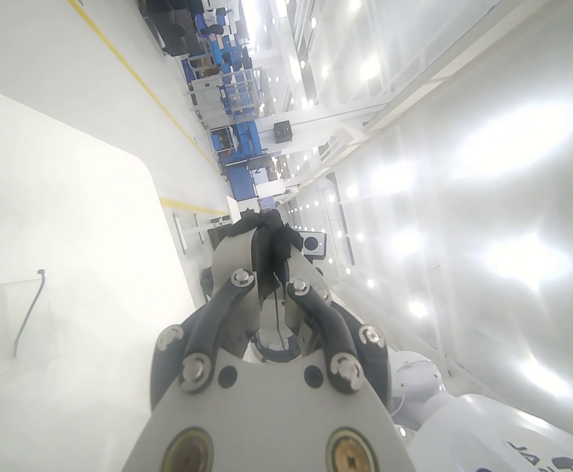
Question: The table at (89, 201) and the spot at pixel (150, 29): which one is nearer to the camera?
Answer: table at (89, 201)

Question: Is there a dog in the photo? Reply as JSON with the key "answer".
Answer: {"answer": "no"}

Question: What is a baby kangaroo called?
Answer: A joey

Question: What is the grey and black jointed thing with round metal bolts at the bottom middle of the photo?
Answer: A robot gripper

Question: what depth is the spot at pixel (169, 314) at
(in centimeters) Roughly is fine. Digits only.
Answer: 53

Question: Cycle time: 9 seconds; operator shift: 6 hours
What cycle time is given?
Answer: The cycle time given is 9 seconds.

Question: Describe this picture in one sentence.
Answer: A robot gripper with grey and black jaws is seen from its wrist camera beside a white surface, in a large, brightly lit indoor space that appears tilted on its side.

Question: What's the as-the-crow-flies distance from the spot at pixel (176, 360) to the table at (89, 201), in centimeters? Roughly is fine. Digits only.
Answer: 46

